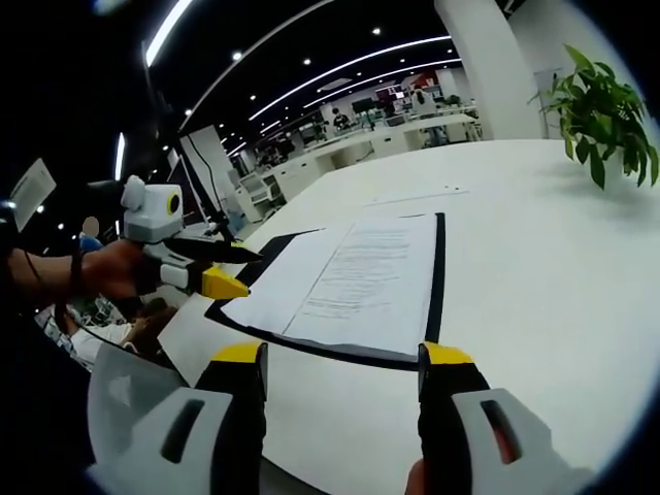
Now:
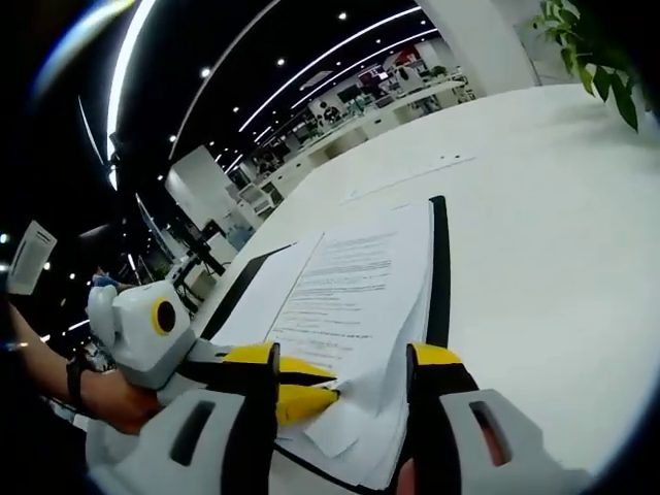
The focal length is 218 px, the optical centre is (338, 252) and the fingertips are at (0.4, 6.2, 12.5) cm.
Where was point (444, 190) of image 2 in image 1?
[446, 210]
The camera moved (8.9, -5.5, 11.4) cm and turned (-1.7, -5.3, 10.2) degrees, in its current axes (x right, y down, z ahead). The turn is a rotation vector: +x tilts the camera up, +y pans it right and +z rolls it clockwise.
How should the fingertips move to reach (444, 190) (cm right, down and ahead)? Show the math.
In image 1: (446, 210)
Lens distortion: too large to triangulate
Estimated depth ≈ 27.1 cm
Right of the camera ≈ 14.9 cm
Down from the camera ≈ -8.7 cm
Offset = (right, down, depth) - fingertips = (14.9, -8.7, 27.1) - (0.4, 6.2, 12.5) = (14.5, -14.9, 14.6) cm
Between the fingers? no
